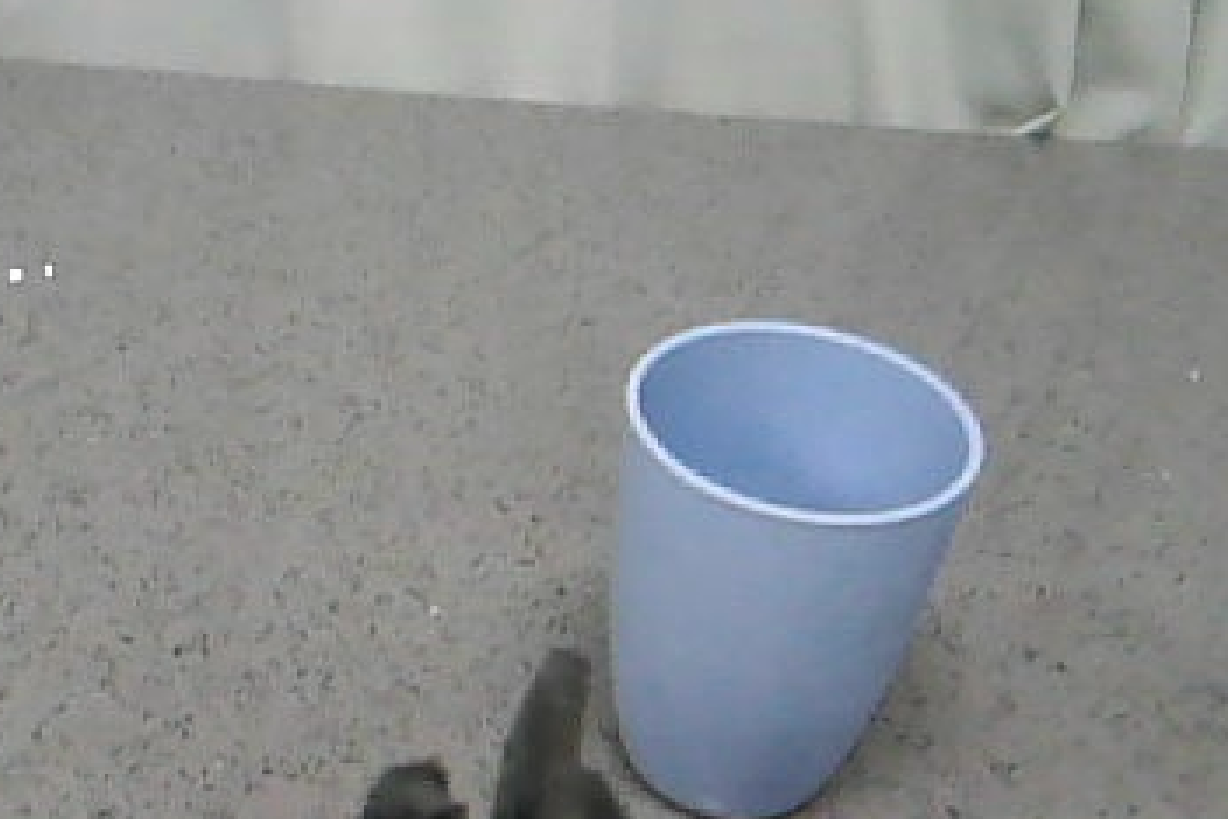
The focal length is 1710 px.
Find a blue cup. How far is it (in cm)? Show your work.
Position in the image: (799, 463)
Endpoints: (778, 814), (810, 328)
Span in pixels = sqrt((810 - 778)^2 + (814 - 328)^2) = 487 px
Physical span ≈ 11.7 cm
Distance from the camera = focal length * physical span / span in pixels = 1710 * 11.7 / 487 = 41.1 cm
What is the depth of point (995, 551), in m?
0.520
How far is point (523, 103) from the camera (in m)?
0.751
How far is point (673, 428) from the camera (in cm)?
40.6
